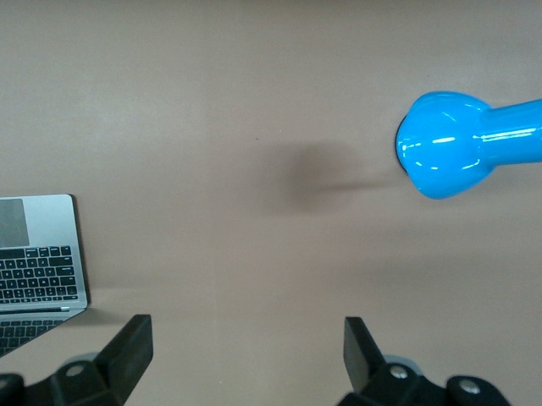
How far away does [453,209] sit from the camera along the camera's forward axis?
0.59 metres

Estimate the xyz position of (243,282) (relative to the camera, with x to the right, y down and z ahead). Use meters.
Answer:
(-0.054, 0.144, 0.600)

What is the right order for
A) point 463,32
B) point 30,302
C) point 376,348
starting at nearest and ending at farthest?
1. point 376,348
2. point 463,32
3. point 30,302

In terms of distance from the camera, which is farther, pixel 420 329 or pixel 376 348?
pixel 420 329

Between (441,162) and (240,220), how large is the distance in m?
0.35

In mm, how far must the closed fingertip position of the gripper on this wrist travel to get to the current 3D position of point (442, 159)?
264

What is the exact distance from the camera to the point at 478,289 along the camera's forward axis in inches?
24.07

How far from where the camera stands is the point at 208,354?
61.9 centimetres

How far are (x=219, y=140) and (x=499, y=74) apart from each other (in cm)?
49.1

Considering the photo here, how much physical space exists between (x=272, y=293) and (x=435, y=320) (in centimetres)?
31.6

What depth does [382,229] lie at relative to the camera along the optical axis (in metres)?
0.59

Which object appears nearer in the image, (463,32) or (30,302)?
(463,32)

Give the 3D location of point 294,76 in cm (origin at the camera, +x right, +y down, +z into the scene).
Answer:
(3.6, -21.5, 54.9)

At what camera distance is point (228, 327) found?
612 mm

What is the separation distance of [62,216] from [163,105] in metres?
0.26

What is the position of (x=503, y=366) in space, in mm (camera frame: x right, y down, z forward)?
(450, 318, 635)

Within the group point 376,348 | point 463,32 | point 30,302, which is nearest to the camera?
point 376,348

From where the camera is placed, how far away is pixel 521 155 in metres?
0.28

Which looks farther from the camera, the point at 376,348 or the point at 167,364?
the point at 167,364

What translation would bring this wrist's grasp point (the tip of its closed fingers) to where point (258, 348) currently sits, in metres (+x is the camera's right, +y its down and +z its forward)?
(-0.016, 0.213, 0.455)

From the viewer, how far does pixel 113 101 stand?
548mm

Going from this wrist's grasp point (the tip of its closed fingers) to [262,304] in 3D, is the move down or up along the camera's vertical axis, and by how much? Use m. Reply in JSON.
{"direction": "down", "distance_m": 0.127}

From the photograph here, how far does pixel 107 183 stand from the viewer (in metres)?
0.57

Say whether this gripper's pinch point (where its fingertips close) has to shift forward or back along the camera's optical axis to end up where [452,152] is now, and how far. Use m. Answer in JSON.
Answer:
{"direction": "forward", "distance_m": 0.154}

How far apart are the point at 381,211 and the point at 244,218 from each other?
0.805 feet

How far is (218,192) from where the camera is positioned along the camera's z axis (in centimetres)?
57.5

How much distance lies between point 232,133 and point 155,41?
7.67 inches
